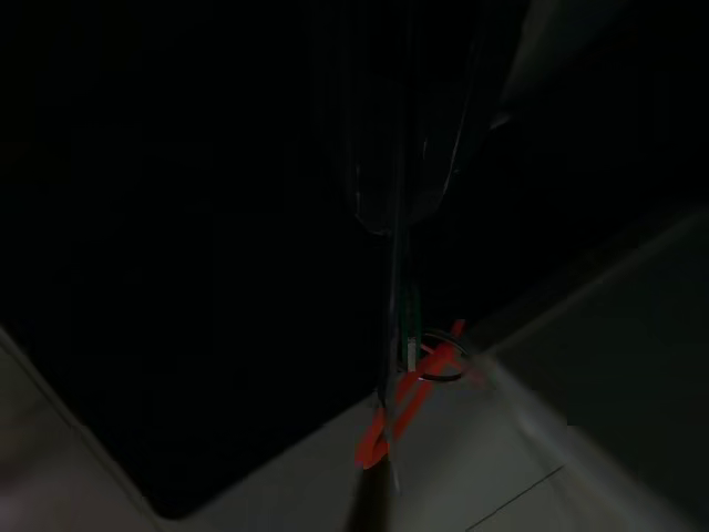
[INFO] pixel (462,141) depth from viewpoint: 7 cm.
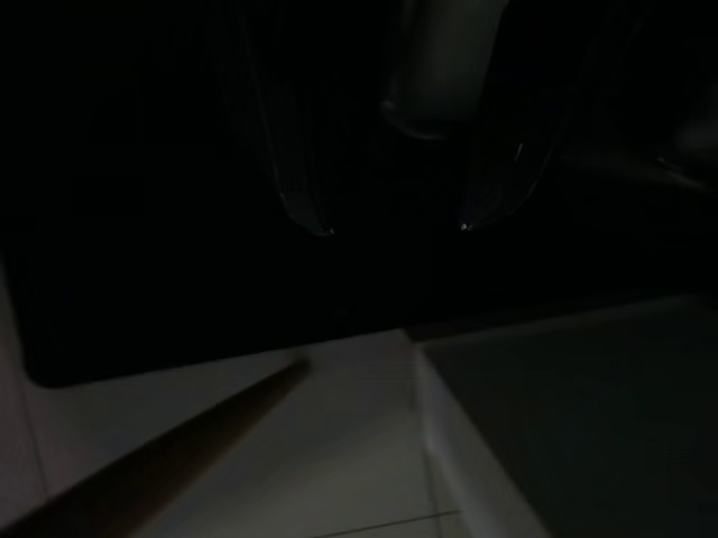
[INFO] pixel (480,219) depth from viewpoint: 10 cm.
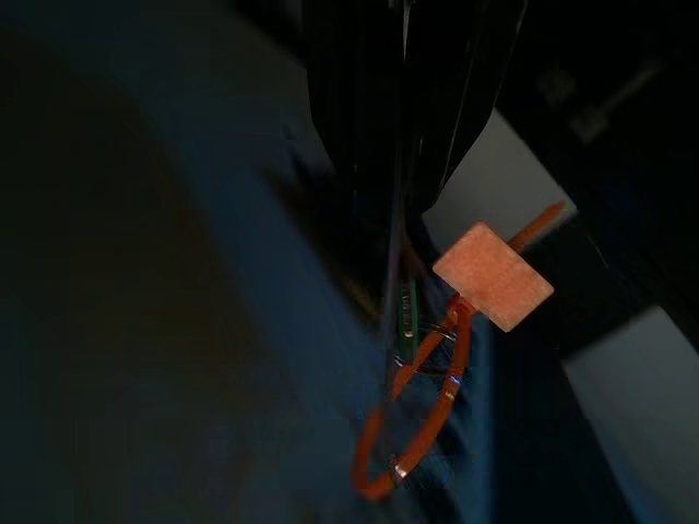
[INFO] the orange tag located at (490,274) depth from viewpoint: 19 cm.
